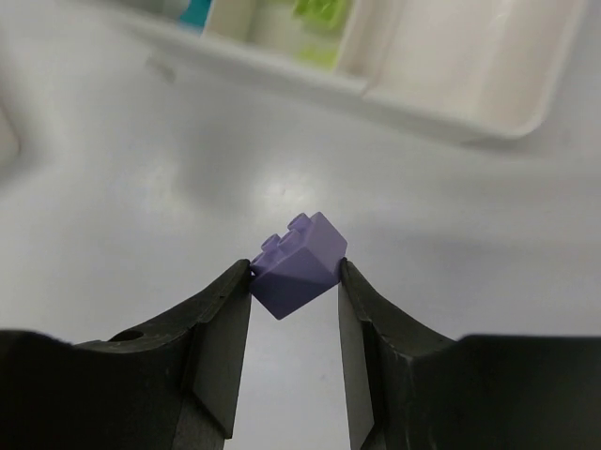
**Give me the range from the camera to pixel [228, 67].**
290mm

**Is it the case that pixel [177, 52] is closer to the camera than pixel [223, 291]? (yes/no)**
no

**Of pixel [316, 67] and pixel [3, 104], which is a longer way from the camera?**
pixel [3, 104]

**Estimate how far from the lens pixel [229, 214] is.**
306mm

